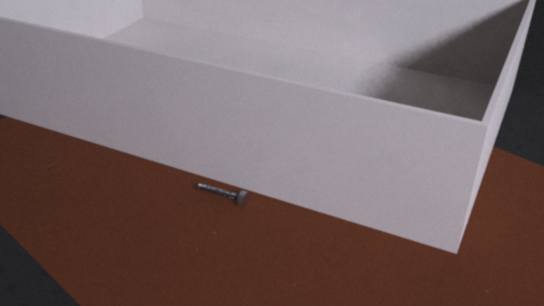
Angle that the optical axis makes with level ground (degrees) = 33 degrees
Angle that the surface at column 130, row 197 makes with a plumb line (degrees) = 90 degrees
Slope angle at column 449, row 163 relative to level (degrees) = 90 degrees
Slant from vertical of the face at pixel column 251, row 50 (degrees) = 90 degrees
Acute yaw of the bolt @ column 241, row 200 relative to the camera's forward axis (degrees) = 66 degrees
